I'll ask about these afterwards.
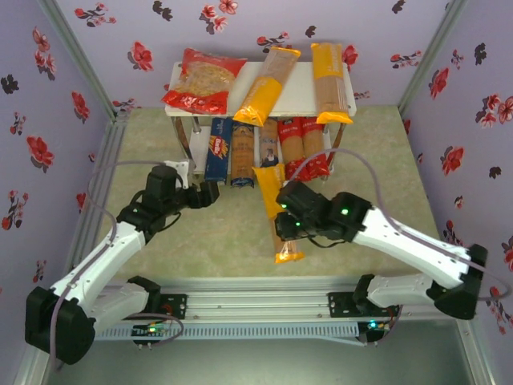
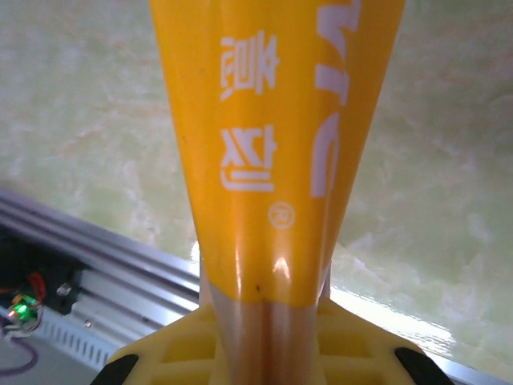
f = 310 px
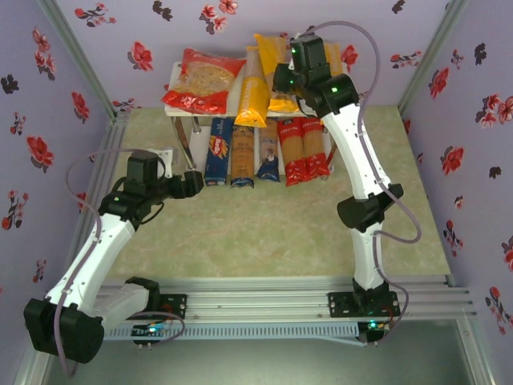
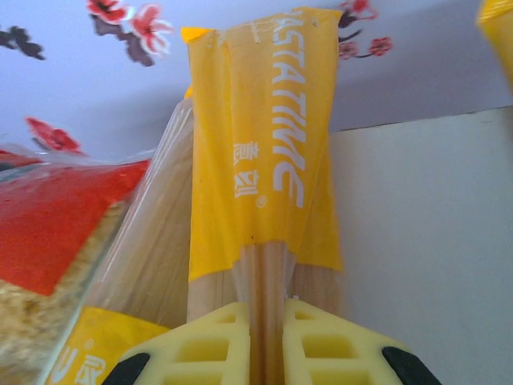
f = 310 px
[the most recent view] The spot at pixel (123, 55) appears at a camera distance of 364 mm.
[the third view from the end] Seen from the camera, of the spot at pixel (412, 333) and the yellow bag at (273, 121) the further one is the spot at pixel (412, 333).
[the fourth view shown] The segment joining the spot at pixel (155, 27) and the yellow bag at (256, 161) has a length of 304 mm.
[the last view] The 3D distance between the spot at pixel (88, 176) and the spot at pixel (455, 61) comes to 354 mm.
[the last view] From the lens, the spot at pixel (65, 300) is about 158 mm away.
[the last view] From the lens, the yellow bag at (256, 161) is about 99 mm away.
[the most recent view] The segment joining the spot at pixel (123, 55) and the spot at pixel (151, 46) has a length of 40 mm.
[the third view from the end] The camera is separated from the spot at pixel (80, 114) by 374 mm.
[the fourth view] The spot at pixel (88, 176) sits 175 mm from the camera.
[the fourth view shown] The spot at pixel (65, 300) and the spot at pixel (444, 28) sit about 370 mm from each other.
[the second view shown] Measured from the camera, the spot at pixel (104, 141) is 362 mm away.
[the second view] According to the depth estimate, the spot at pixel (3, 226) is 418 mm from the camera.
